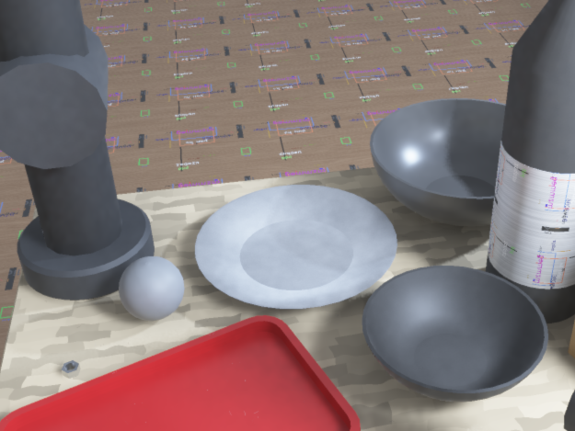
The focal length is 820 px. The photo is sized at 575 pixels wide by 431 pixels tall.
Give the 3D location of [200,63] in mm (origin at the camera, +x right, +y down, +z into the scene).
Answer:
(-298, -518, 2784)

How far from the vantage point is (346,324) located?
715 millimetres

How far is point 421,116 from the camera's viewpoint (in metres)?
0.902

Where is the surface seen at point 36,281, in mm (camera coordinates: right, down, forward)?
(-230, 61, 755)

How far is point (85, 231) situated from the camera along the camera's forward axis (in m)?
0.743

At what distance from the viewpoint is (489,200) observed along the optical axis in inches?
29.32

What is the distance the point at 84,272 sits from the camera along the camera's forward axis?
738mm

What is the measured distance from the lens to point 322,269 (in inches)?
30.38

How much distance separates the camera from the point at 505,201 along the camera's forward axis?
2.172 feet

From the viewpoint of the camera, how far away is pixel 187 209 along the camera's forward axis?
0.870 meters

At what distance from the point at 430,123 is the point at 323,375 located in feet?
1.213

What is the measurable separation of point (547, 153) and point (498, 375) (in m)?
0.182

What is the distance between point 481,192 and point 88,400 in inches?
17.84

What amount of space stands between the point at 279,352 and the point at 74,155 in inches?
9.29

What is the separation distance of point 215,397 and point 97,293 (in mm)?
171

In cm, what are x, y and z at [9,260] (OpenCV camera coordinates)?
(-65.6, 10.6, 194.6)

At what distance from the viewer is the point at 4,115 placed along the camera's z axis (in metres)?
0.648
